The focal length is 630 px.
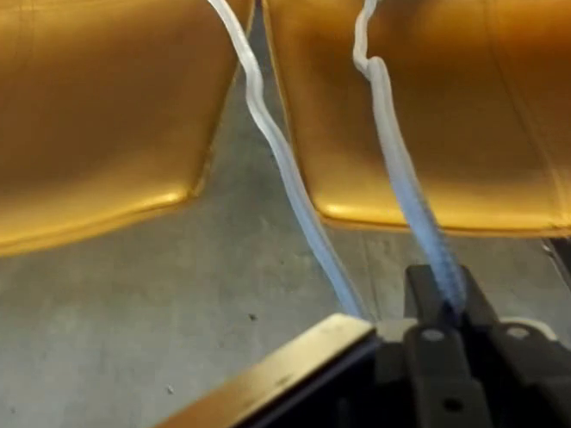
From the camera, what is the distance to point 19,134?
475mm

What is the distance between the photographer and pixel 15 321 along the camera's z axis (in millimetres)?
517

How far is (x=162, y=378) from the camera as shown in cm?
45.8

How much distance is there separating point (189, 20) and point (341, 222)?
0.769 feet

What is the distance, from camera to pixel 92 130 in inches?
18.11

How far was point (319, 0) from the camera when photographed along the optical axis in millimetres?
555

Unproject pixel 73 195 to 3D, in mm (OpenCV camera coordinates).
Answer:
(-134, -11, 415)

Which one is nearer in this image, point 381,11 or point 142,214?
point 142,214

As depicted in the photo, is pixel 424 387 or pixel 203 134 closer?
pixel 424 387

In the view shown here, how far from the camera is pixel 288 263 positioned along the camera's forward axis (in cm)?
53.6

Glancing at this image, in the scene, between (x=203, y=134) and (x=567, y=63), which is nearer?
(x=203, y=134)

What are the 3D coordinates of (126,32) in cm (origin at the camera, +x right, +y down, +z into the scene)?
(-13.2, -15.2, 54.9)

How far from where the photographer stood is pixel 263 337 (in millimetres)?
478

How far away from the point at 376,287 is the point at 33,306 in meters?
0.280

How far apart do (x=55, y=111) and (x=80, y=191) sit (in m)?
0.103

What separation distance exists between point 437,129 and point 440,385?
0.381 metres

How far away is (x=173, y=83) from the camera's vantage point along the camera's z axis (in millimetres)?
478
